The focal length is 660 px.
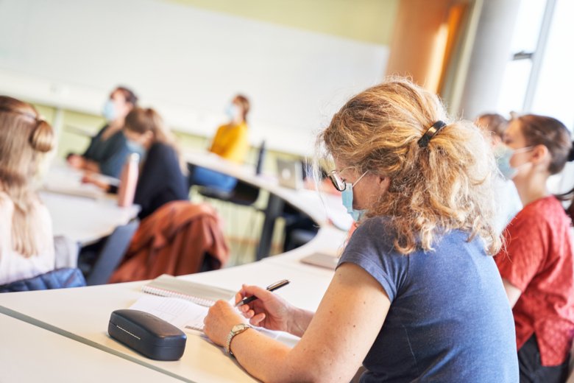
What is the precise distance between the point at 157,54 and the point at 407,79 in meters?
6.43

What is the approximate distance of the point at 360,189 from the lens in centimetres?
143

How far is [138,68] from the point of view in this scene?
7.61 m

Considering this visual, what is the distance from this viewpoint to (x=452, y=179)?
1336mm

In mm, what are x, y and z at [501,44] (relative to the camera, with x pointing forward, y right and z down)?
(5445, 1783, -1220)

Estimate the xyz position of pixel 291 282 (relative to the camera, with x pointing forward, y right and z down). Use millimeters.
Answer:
(2227, 16, 309)

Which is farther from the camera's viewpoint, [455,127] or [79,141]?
[79,141]

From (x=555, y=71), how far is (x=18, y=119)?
12.6ft

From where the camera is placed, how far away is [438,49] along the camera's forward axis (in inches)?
273

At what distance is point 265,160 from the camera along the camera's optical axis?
766 centimetres

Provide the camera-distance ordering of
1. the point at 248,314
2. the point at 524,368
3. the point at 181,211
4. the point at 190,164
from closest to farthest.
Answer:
the point at 248,314 → the point at 524,368 → the point at 181,211 → the point at 190,164

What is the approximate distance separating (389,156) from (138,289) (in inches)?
32.8

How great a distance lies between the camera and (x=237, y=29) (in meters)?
7.59

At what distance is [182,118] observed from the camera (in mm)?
7562

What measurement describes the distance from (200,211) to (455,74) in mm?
4817

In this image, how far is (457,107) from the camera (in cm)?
645

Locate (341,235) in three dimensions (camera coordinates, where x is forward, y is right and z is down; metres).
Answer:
(3.51, 0.29, 0.23)

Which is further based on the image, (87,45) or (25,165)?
(87,45)

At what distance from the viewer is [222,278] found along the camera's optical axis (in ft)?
6.96

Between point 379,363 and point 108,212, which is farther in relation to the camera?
point 108,212

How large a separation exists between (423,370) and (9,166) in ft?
4.91

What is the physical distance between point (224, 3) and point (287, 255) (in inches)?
218

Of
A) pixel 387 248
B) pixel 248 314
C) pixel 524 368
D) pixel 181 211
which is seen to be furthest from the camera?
pixel 181 211
